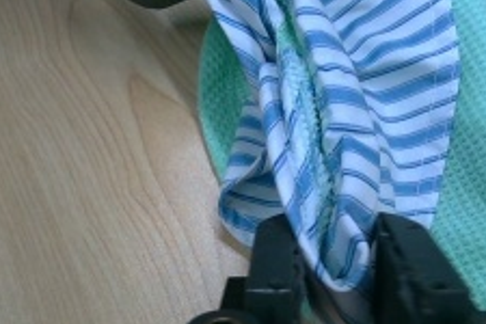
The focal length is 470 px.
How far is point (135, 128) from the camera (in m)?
0.152
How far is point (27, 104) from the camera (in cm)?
15.1
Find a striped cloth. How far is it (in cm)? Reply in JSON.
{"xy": [338, 154], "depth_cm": 9.8}
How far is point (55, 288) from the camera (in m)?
0.129
